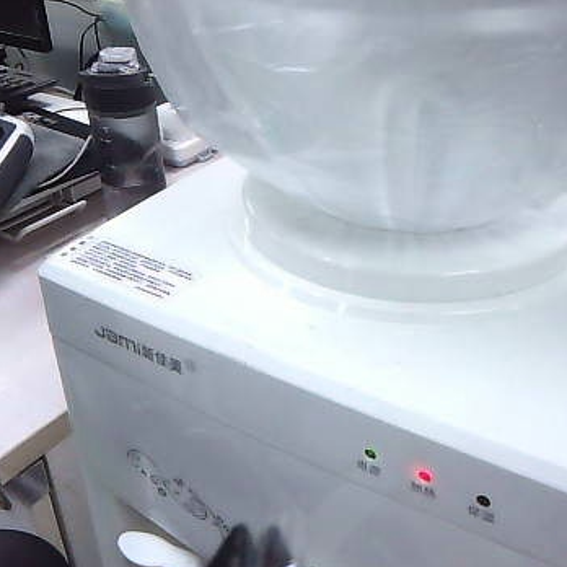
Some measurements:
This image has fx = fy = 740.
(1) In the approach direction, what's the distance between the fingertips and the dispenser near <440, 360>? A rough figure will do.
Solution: Looks like 184 mm.
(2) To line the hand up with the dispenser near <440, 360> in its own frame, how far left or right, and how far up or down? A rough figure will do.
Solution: It's 57 mm to the right and 128 mm down.
